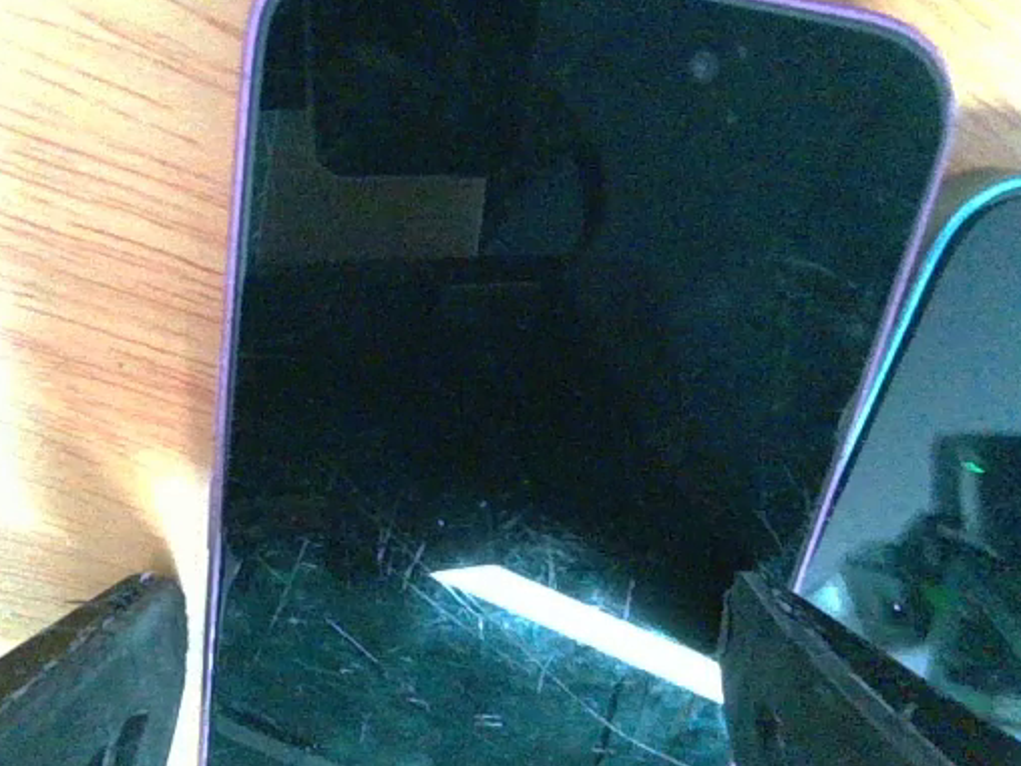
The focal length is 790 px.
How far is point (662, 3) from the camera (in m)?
0.072
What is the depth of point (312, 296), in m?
0.077
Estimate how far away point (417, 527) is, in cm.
8.7
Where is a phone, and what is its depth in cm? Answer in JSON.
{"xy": [579, 216], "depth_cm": 7.7}
